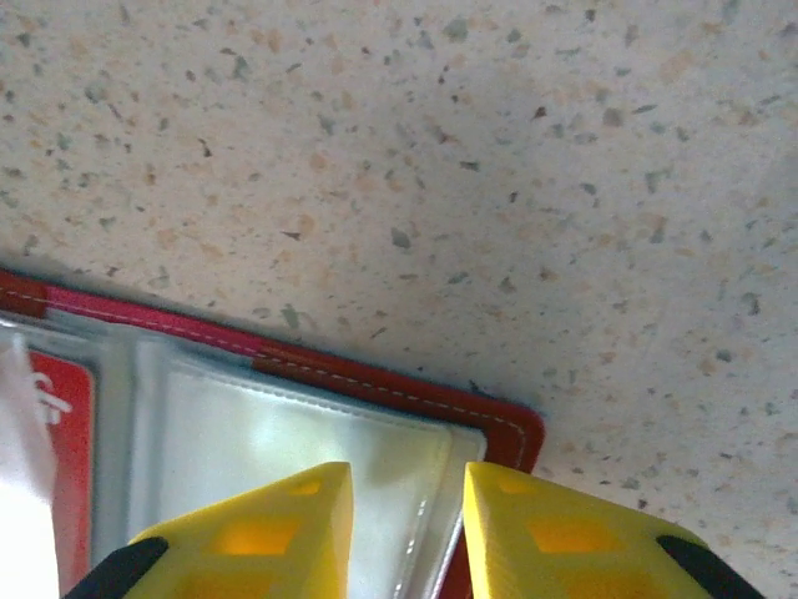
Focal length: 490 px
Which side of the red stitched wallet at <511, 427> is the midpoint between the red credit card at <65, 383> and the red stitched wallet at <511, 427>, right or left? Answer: Left
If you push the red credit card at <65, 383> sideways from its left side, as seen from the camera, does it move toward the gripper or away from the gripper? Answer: Toward the gripper
